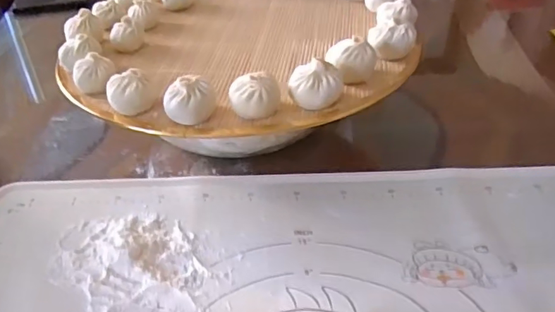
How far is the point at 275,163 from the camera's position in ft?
1.944

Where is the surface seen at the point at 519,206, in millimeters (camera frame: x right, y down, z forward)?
(238, 51, 537)

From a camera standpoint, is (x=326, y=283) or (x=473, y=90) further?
(x=473, y=90)

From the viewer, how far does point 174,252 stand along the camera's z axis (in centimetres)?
47.7

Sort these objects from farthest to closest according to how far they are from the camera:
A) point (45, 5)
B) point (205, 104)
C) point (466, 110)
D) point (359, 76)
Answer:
point (45, 5)
point (466, 110)
point (359, 76)
point (205, 104)

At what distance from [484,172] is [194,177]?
317 millimetres

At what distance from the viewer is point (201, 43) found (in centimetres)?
56.9

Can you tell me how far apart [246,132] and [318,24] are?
0.698ft

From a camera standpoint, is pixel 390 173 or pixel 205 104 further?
pixel 390 173

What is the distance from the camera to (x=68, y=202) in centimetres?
53.8

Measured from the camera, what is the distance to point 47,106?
2.326ft

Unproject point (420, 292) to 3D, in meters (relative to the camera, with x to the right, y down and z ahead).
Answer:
(0.120, 0.117, 0.444)

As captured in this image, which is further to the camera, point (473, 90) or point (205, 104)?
point (473, 90)

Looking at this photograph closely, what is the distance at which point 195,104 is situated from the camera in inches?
16.92

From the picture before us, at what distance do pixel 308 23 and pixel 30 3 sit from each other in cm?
67.5

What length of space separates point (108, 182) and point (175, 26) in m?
0.206

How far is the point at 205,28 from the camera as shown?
60.4 cm

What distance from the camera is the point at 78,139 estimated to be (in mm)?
642

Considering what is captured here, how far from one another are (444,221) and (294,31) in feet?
0.861

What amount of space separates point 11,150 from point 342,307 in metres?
0.459

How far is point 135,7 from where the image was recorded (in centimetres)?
59.3

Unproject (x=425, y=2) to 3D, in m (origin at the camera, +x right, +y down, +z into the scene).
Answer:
(0.253, -0.266, 0.933)

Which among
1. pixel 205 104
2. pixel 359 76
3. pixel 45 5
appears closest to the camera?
pixel 205 104
